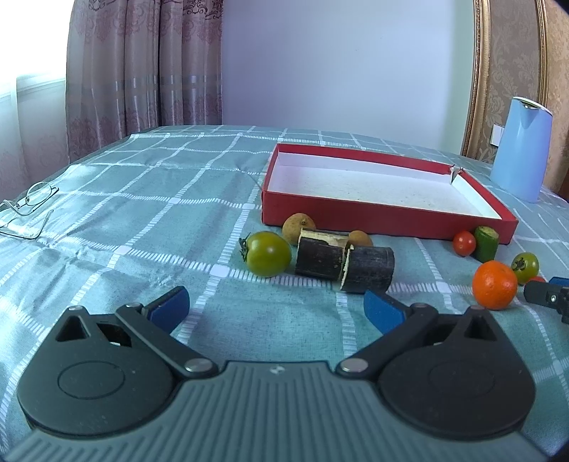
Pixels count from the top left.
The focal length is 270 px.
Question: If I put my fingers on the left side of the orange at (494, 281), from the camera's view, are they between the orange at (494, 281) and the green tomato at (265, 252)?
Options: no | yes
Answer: yes

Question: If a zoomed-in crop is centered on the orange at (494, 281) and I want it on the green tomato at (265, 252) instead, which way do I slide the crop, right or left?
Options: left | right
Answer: left

